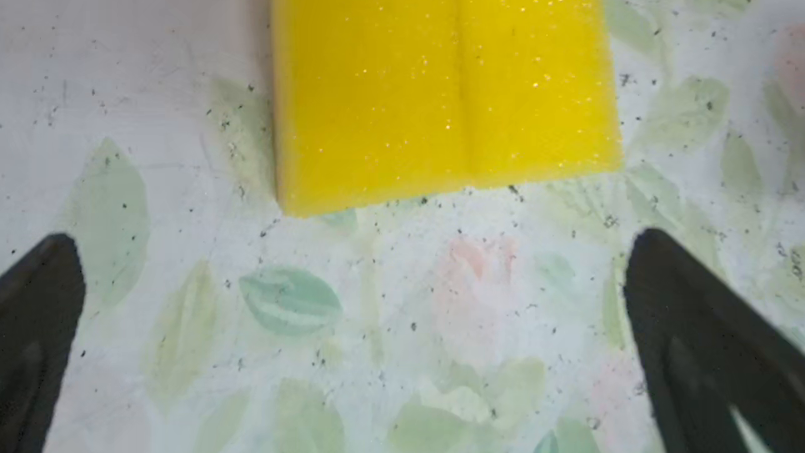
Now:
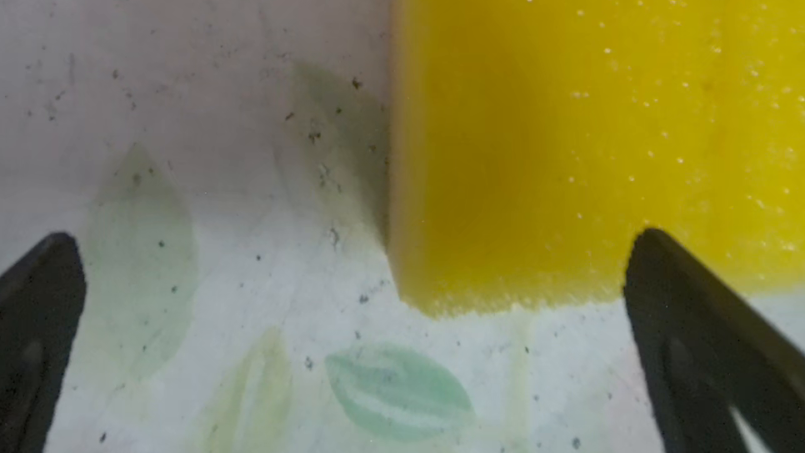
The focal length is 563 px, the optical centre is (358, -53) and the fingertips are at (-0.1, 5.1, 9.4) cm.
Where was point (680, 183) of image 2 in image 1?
[446, 125]
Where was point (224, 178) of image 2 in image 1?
[167, 156]
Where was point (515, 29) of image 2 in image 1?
[341, 38]
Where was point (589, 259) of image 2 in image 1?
[401, 184]
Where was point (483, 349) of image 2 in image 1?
[345, 264]
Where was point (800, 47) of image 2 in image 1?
[502, 38]
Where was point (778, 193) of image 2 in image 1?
[501, 124]
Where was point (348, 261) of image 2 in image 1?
[251, 208]
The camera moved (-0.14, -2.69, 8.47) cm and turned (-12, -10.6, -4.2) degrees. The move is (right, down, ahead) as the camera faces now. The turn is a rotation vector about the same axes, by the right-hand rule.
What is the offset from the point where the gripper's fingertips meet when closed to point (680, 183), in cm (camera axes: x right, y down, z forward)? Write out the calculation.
Same point in image 1: (446, 125)
Lens distortion: small
Without the rotation = (446, 125) rotated by (12, 10.6, 4.2) degrees = (542, 16)
Shift in y = 16 - 183 = -167 px
Pixels from centre = 16 - (-53) = 69 px
Depth = (focal length * move down - pixels from centre * move ahead) / shift = (563 * (-2.69) - 69 * 8.47) / (-167) = (-1514.47 - 584.43) / (-167) = -2098.9 / (-167) = 12.6 cm
Right of the camera ~ 7.3 cm
Down from the camera ~ 4.9 cm
From the fingertips = (right, down, depth) - fingertips = (7.3, 4.9, 12.6) - (-0.1, 5.1, 9.4) = (7.4, -0.2, 3.2) cm
If I closed now, would that point be between the fingertips? no
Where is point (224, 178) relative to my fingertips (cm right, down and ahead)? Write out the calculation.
Same point in image 1: (167, 156)
Lens distortion: small
Without the rotation = (167, 156) rotated by (12, 10.6, 4.2) degrees = (275, 14)
Shift in y = 14 - 178 = -164 px
Pixels from centre = 14 - (-53) = 67 px
Depth = (focal length * move down - pixels from centre * move ahead) / shift = (563 * (-2.69) - 67 * 8.47) / (-164) = (-1514.47 - 567.49) / (-164) = -2081.96 / (-164) = 12.7 cm
Right of the camera ~ -3.0 cm
Down from the camera ~ 4.9 cm
From the fingertips = (right, down, depth) - fingertips = (-3.0, 4.9, 12.7) - (-0.1, 5.1, 9.4) = (-2.9, -0.2, 3.3) cm
If I closed now, would that point be between the fingertips? no
